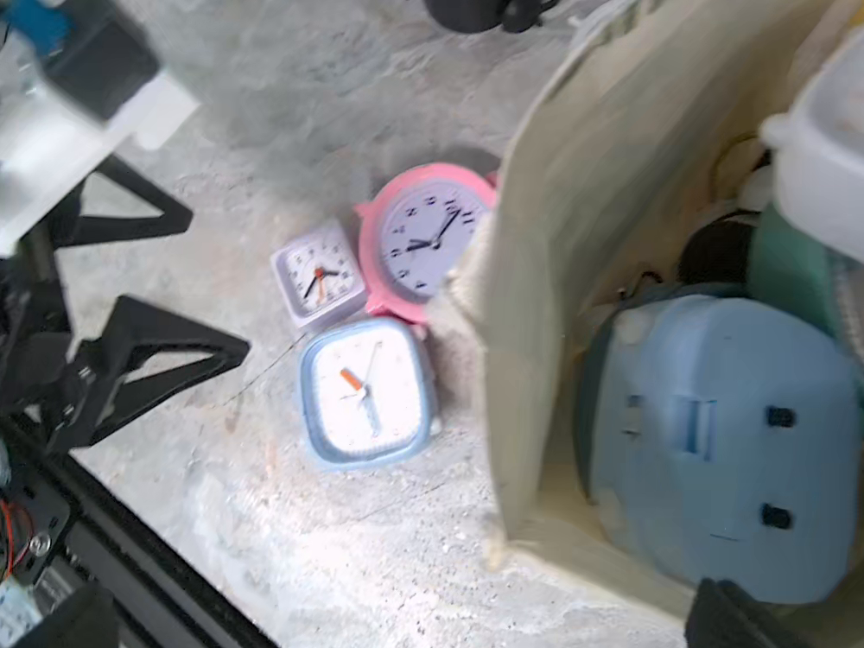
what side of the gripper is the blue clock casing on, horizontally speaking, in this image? Right
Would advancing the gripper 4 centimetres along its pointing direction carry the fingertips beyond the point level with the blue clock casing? Nope
